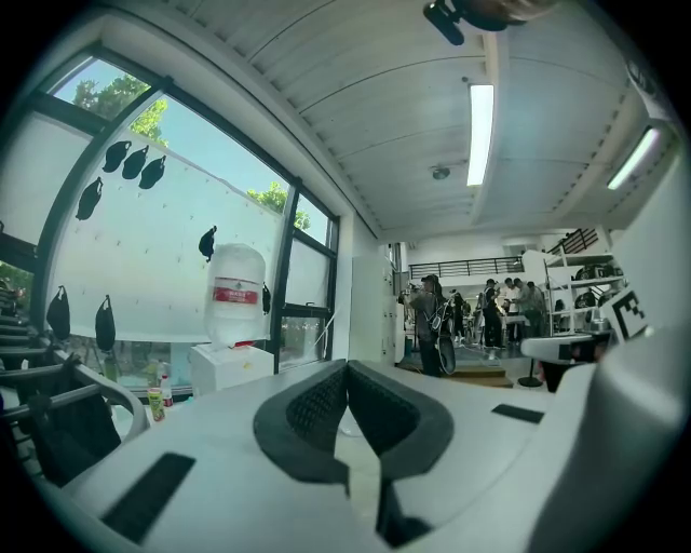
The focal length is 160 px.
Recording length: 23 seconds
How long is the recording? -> 23 seconds
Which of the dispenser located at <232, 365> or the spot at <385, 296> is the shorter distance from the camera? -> the dispenser located at <232, 365>
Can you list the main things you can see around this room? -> I can see windows, a large water bottle on a white stand, ceiling lights, shelves, a railing, black items hanging by the window and several people.
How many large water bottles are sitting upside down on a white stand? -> There is one large water bottle on a white stand.
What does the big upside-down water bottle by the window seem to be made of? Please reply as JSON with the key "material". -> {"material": "plastic"}
